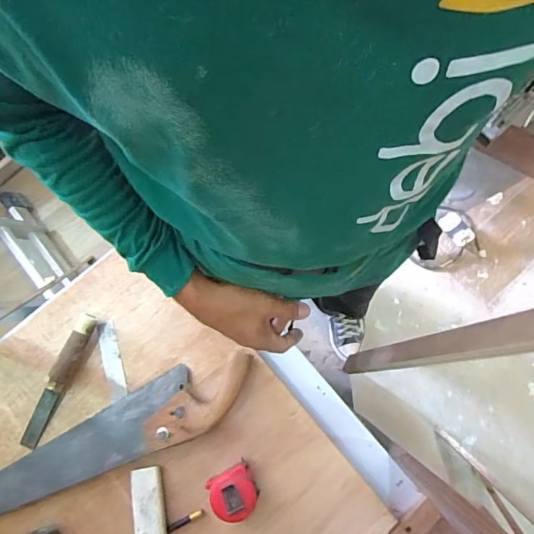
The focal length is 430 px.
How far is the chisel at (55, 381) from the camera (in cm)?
62.5
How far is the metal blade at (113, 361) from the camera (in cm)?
64.6
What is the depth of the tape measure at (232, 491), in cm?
58.5
